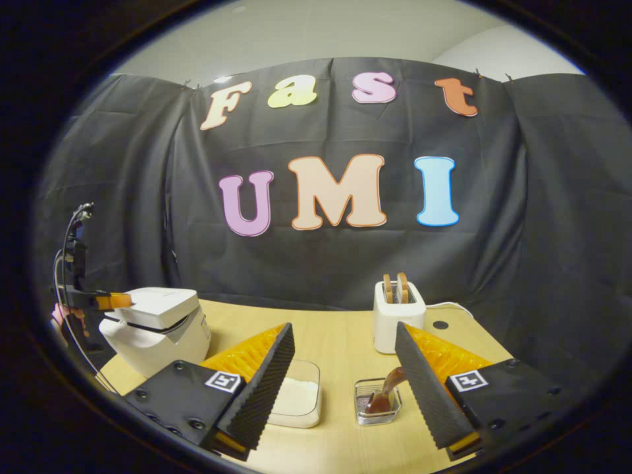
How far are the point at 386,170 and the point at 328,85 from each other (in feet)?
1.831

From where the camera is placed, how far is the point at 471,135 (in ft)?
2.074

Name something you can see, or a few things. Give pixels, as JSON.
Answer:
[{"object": "chopstick holder", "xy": [377, 403]}]

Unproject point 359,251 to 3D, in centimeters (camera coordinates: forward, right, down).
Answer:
(79.2, 16.4, 6.1)

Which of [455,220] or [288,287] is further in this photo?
[288,287]

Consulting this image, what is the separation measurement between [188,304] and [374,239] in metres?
0.663

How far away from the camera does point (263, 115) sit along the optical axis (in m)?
0.782

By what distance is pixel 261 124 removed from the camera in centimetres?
79.0

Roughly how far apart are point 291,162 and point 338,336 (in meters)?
0.734

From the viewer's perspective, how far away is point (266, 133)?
0.793 meters

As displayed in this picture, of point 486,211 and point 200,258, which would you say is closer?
point 486,211

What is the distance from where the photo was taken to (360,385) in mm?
338

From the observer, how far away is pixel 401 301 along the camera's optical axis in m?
0.499

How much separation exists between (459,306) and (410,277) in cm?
24.3

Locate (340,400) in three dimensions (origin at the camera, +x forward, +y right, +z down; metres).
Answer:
(0.320, 0.034, 0.397)

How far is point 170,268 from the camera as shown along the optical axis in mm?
845

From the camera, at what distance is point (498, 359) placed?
0.306m

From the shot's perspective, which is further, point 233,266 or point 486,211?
point 233,266
